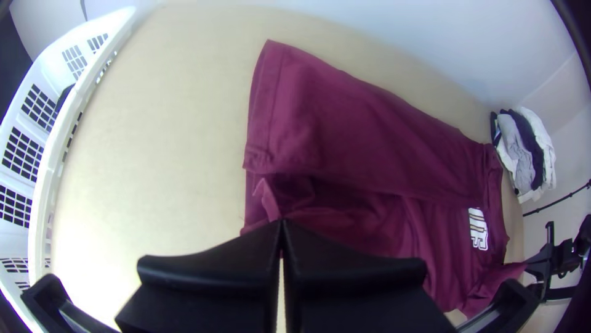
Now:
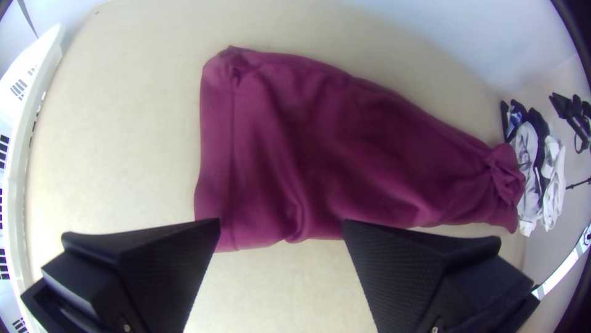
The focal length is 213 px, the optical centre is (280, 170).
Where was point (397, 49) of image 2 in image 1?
[385, 58]
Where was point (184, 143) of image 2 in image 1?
[237, 87]
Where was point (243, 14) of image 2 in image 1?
[276, 26]
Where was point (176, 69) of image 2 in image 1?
[233, 50]
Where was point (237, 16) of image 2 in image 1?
[272, 27]
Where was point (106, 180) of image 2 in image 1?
[176, 101]
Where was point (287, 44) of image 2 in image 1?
[304, 46]
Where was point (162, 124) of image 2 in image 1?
[222, 76]
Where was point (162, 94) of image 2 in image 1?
[223, 61]
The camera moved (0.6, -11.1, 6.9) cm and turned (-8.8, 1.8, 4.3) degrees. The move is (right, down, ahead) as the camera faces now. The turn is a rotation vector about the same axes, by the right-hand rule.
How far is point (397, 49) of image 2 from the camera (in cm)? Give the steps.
Same point in image 1: (385, 58)
Lens distortion: too large to triangulate
Depth by eye ≈ 24.8 cm
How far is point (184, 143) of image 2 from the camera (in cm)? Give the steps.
Same point in image 1: (237, 87)
Lens distortion: too large to triangulate
Depth by eye ≈ 15.2 cm
